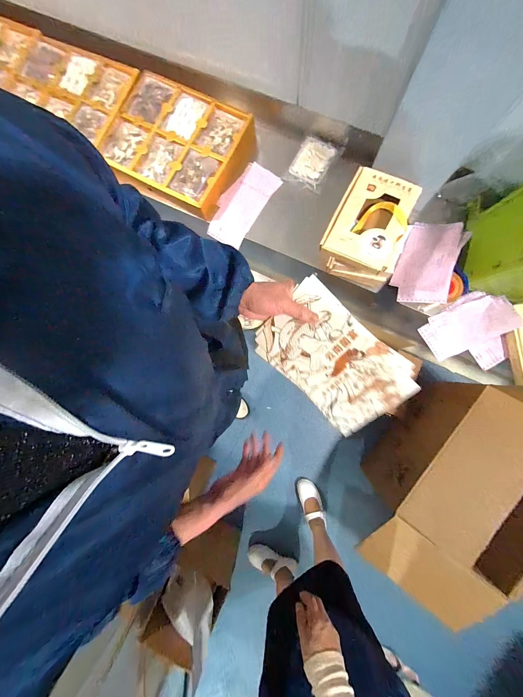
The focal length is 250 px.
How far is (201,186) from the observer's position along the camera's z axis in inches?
33.79

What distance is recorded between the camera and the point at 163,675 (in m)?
0.85

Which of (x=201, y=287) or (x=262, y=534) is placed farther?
(x=262, y=534)

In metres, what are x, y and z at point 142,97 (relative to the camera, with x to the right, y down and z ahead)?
(-0.429, -0.908, 0.918)

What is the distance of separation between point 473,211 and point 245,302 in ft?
3.13

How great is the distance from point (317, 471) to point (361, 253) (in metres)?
0.95

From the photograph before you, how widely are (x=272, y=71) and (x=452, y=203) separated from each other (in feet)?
2.51

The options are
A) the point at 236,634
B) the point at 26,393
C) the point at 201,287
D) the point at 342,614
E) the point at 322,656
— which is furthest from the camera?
the point at 236,634

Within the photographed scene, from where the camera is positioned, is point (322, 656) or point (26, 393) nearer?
point (26, 393)

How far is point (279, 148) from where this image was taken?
37.85 inches

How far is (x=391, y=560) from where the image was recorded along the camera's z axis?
2.676 ft

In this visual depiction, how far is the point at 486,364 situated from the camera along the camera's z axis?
81.4cm

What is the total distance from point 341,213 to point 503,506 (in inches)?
37.93

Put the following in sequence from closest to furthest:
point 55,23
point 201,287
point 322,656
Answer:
point 201,287 < point 322,656 < point 55,23

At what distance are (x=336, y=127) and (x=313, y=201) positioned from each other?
0.871ft

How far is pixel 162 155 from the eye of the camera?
2.944ft

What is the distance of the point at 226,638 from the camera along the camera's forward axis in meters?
1.20

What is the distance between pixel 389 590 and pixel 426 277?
1781mm

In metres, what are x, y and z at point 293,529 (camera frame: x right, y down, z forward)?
(0.141, 0.795, 1.112)

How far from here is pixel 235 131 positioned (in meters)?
0.89

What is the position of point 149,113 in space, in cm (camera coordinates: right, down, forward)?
(-41.4, -87.2, 94.0)

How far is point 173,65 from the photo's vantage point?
3.057ft

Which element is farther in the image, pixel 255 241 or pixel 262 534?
pixel 262 534
